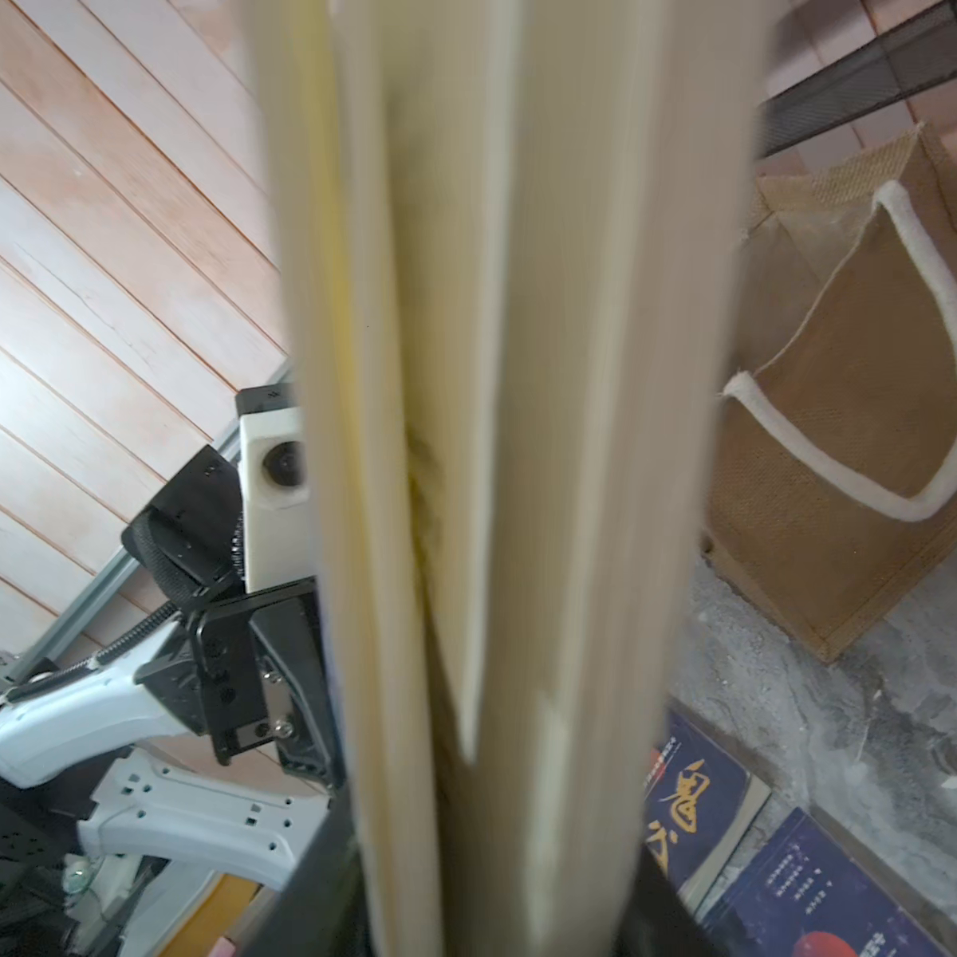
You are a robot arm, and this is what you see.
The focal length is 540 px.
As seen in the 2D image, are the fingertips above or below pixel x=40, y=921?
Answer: above
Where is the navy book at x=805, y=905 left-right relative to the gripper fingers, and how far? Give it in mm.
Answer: 189 right
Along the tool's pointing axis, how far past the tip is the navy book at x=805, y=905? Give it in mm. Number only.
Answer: 114
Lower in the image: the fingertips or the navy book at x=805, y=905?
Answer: the navy book at x=805, y=905
